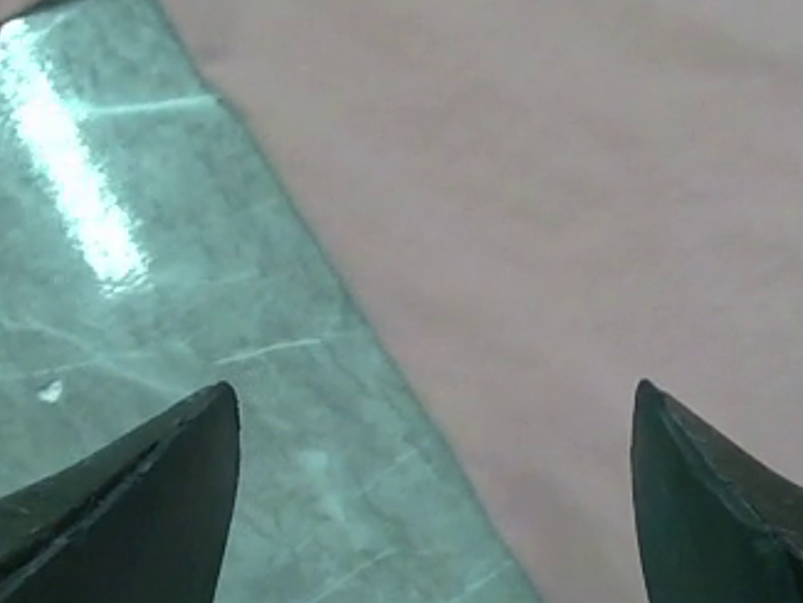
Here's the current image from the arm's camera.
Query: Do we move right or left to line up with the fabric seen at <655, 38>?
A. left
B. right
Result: B. right
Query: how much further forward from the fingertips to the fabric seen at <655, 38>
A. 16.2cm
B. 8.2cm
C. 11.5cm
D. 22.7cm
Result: A. 16.2cm
